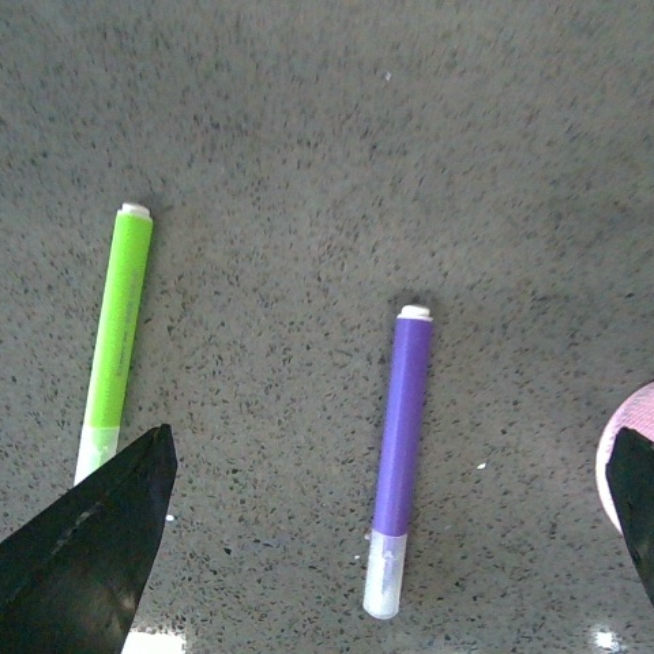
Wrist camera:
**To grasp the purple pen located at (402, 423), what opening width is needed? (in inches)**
Approximately 0.6 in.

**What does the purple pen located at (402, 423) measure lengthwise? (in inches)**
Approximately 5.1 in.

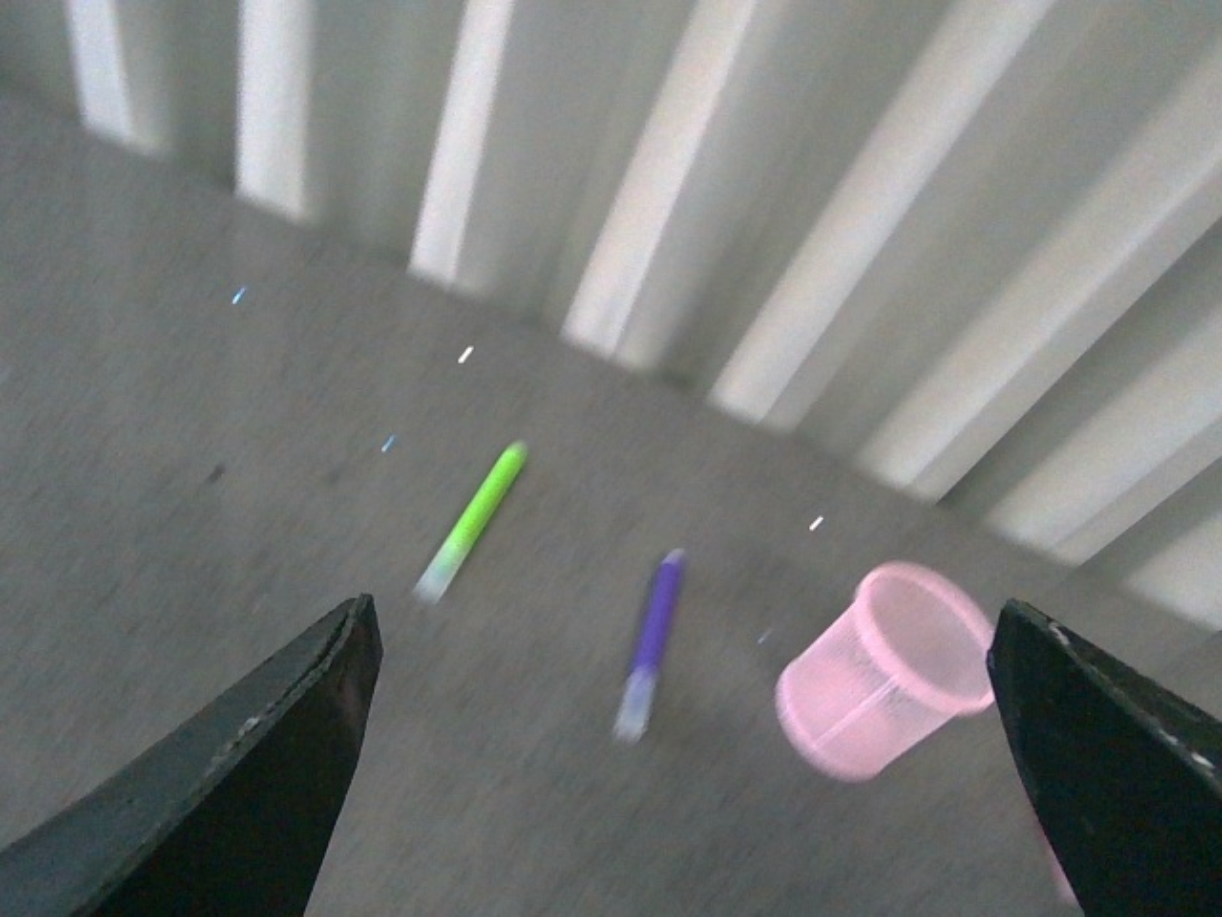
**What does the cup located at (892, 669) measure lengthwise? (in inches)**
Approximately 5.1 in.

